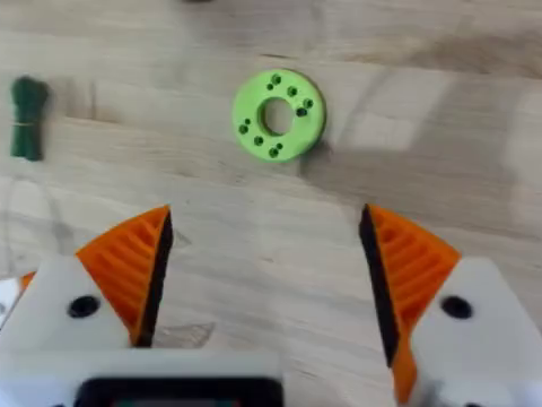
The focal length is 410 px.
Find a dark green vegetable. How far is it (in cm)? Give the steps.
Pixel: (27, 117)
Edge pixels: (29, 159), (30, 77)
Span in pixels = √((30 - 29)² + (159 - 77)²) = 82 px
Actual span ≈ 9.8 cm
Distance from the camera = focal length × actual span / span in pixels = 410 × 9.8 / 82 = 49.0 cm
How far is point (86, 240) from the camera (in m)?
0.52
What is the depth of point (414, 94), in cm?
37.5
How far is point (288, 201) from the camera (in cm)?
43.1
